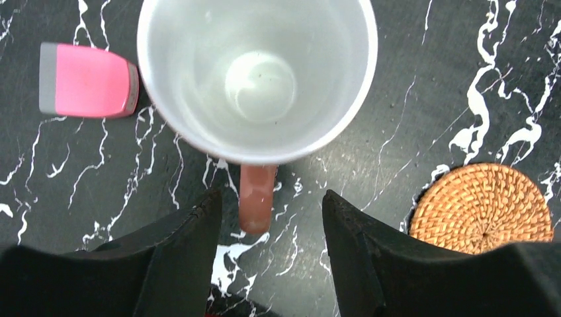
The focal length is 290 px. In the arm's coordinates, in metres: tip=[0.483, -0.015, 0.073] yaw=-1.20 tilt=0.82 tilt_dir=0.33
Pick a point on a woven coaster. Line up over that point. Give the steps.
Woven coaster: at (481, 211)
Spot straight below the gripper: (270, 195)
Error right in the image ~ 0.156 m
Error up in the image ~ -0.022 m
Image right, in the arm's axes = (cos(yaw), sin(yaw)) = (cos(-1.20), sin(-1.20)) = (0.362, -0.932)
Image up, in the arm's axes = (-sin(yaw), cos(yaw)) = (0.932, 0.362)
Move = error right * image right + error up * image up = 0.156 * (0.362, -0.932) + (-0.022) * (0.932, 0.362) = (0.036, -0.153) m
Goal = tip + move = (0.483, -0.015) + (0.036, -0.153) = (0.519, -0.168) m
Length of the move = sqrt(0.036**2 + (-0.153)**2) = 0.157 m
Lined up already (within 0.02 m)? 0.157 >= 0.02, so no
